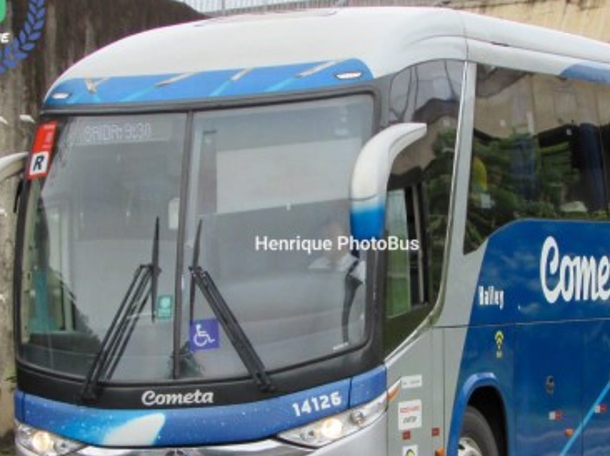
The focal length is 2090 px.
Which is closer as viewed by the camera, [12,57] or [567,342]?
[567,342]

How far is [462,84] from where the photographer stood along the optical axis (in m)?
13.9

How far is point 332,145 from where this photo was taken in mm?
12817

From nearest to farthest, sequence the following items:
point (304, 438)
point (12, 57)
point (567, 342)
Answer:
1. point (304, 438)
2. point (567, 342)
3. point (12, 57)

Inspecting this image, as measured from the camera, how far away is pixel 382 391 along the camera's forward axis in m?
12.6

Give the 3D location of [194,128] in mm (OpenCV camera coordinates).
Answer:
(-689, -616, 13036)

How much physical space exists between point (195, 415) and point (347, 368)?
953 millimetres

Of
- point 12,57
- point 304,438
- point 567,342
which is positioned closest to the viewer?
point 304,438

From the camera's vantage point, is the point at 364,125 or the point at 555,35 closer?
the point at 364,125

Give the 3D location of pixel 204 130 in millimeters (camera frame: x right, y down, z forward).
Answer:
(-626, -605, 13018)

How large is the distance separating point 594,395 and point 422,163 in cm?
325

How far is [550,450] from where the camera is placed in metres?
14.8

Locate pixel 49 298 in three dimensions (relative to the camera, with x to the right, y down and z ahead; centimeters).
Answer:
(-161, 45, 1318)

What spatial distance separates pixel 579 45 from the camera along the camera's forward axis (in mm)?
16027

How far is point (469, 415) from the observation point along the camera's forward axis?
1374 cm

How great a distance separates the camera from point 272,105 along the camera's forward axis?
42.6ft

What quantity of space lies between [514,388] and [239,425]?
103 inches

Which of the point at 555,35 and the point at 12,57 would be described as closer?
the point at 555,35

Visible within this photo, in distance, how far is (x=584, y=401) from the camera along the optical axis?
15422 millimetres

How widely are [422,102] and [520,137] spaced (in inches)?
61.7

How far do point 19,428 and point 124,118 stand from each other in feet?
6.80

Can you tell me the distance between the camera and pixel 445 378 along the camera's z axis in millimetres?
13360

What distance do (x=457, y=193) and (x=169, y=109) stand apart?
6.46 ft
